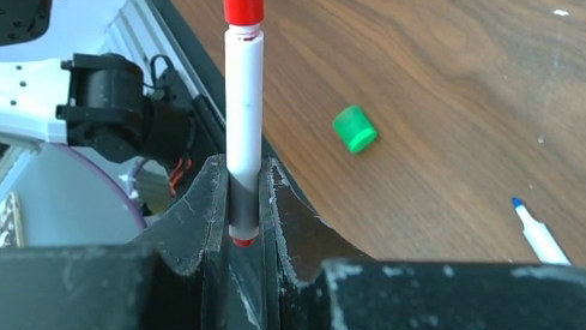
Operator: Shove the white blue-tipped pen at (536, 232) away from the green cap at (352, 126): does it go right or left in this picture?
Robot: right
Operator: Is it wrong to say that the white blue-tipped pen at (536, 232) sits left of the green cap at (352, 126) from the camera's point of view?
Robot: yes
